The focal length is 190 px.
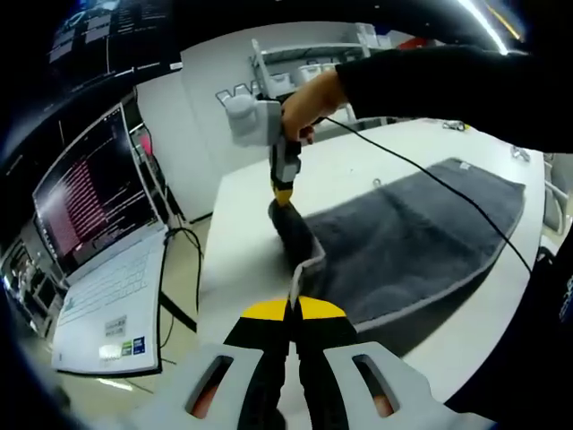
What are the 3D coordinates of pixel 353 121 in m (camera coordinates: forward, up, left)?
(2.311, 1.291, -0.884)

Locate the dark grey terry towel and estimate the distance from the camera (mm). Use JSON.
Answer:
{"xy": [403, 241], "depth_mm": 273}

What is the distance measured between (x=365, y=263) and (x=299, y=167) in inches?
6.92

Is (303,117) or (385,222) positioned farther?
(385,222)

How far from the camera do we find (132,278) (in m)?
0.177

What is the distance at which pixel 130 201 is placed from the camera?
232mm

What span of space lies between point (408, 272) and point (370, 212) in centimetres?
17.1

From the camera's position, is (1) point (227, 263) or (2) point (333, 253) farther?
(1) point (227, 263)

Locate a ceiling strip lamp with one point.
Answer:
[490, 31]

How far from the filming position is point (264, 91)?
2197 millimetres

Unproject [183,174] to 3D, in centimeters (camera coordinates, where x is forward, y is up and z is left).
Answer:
(229.1, 55.3, 145.7)

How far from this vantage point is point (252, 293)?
27.9 centimetres

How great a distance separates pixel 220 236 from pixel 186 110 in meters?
2.394

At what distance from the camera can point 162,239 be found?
24.4cm

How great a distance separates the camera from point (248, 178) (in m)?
0.845

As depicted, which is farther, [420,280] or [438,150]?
[438,150]

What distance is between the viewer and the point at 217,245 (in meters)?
0.429

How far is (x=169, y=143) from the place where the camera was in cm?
205.0

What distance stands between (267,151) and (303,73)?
1.275 metres
